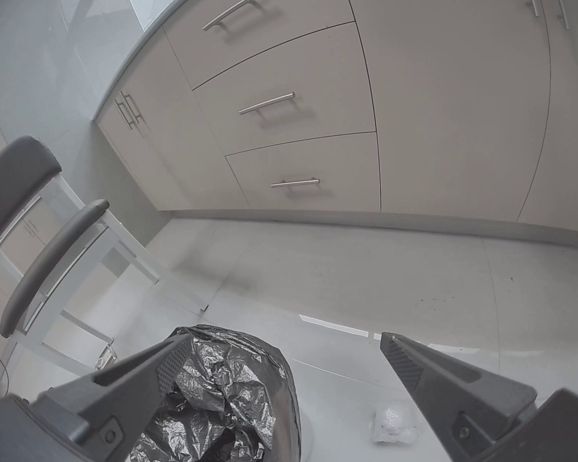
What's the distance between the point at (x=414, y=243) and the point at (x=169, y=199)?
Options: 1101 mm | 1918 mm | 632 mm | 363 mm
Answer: 1101 mm
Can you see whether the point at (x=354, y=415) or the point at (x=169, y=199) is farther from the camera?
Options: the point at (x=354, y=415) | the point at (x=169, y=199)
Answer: the point at (x=169, y=199)
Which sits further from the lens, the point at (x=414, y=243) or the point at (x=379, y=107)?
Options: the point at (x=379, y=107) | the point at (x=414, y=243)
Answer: the point at (x=414, y=243)
